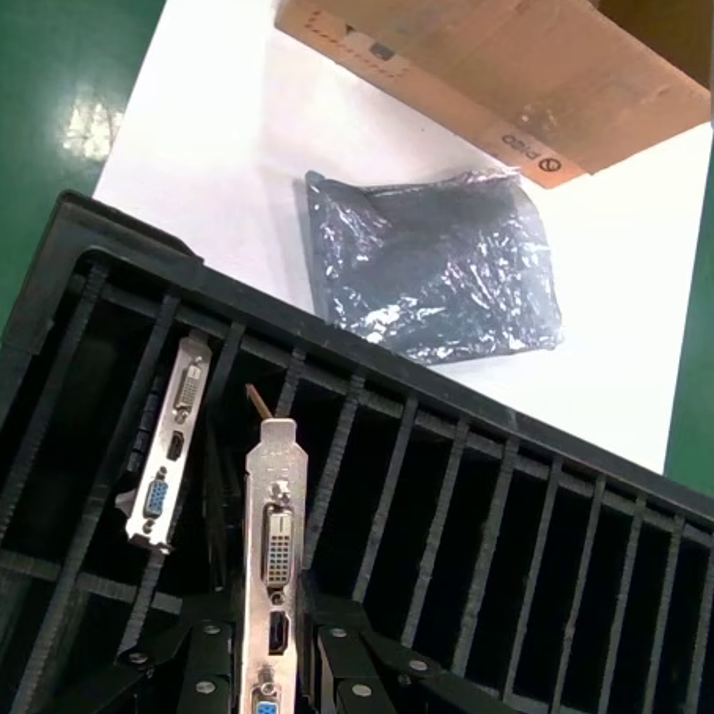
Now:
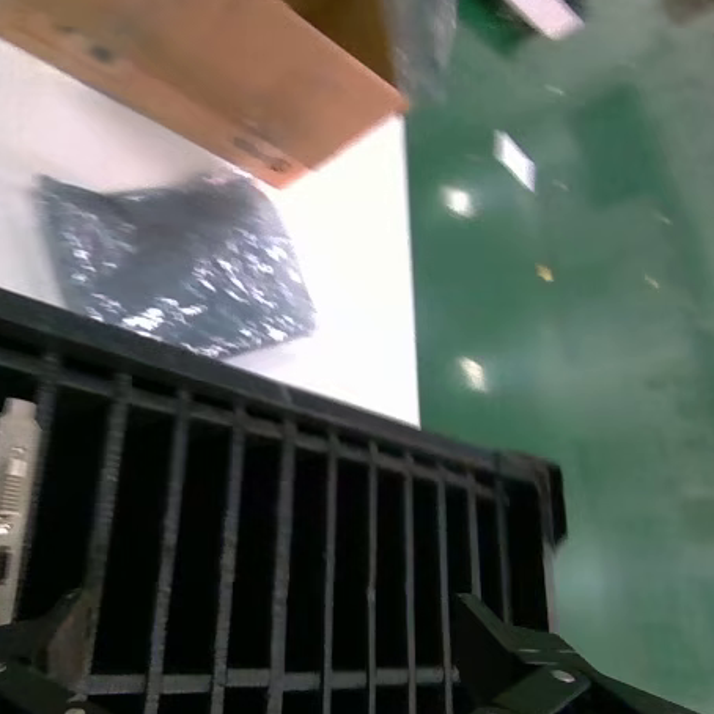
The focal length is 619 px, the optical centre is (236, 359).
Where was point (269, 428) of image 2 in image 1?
[490, 447]
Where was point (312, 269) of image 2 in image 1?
[568, 277]
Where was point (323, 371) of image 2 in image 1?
[560, 387]
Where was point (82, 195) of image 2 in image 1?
[343, 190]
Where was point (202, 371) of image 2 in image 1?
[432, 386]
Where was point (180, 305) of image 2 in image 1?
[419, 305]
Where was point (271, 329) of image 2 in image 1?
[509, 337]
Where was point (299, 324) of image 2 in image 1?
[541, 336]
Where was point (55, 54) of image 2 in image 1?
[336, 49]
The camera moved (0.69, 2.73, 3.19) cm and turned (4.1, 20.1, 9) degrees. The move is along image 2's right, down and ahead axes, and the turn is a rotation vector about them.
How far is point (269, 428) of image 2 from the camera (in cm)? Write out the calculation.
Match in image 1: (490, 447)
Lens distortion: small
With the camera's turn undone = (490, 447) rotated by (-4.1, -20.1, -9) degrees = (275, 462)
Disparity in y = 462 − 428 = 34 px
Pixels from centre = 462 − 359 = 103 px
Depth = (focal length × move down − pixels from centre × move ahead) / disparity = (619 × 2.73 − 103 × 3.19) / 34 = (1689.87 − 328.57) / 34 = 1361.3 / 34 = 40.0 cm
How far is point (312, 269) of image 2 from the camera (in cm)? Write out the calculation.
Match in image 1: (568, 277)
Lens distortion: small
With the camera's turn undone = (568, 277) rotated by (-4.1, -20.1, -9) degrees = (312, 299)
Disparity in y = 299 − 269 = 30 px
Pixels from centre = 299 − 359 = -60 px
Depth = (focal length × move down − pixels from centre × move ahead) / disparity = (619 × 2.73 − (-60) × 3.19) / 30 = (1689.87 − (-191.4)) / 30 = 1881.27 / 30 = 62.7 cm
